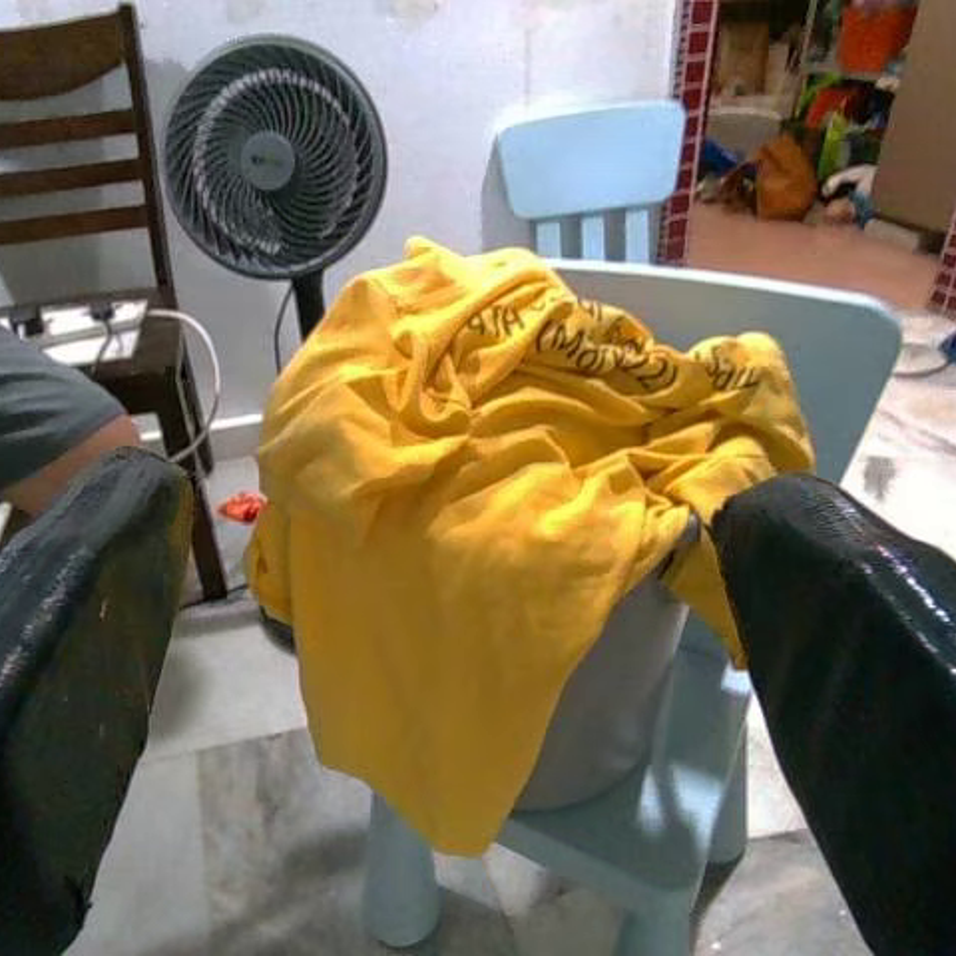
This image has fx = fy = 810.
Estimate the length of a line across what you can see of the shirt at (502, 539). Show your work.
True span ≈ 38.1 cm
Edges: (406, 815), (585, 303)
Span in pixels = √((585 - 406)² + (815 - 303)²) = 542 px
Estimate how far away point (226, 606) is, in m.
1.385
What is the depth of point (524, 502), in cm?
47.5
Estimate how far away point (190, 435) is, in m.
1.253
